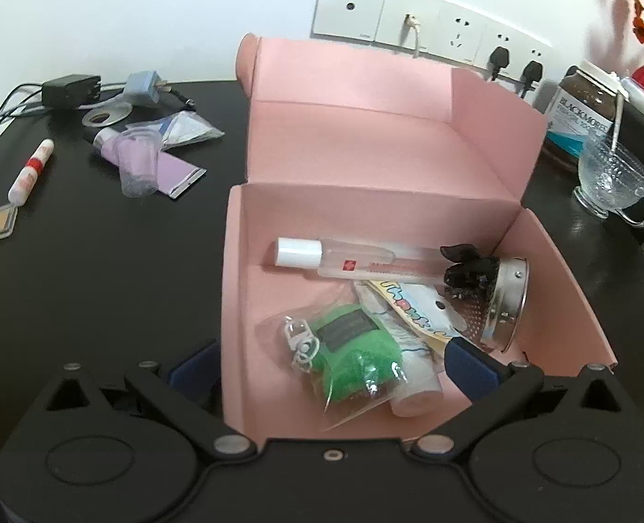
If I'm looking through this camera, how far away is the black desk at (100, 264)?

17.9 centimetres.

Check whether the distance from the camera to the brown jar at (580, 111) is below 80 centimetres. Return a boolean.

True

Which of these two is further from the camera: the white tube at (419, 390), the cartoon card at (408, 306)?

The cartoon card.

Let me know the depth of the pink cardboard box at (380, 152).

20.1 centimetres.

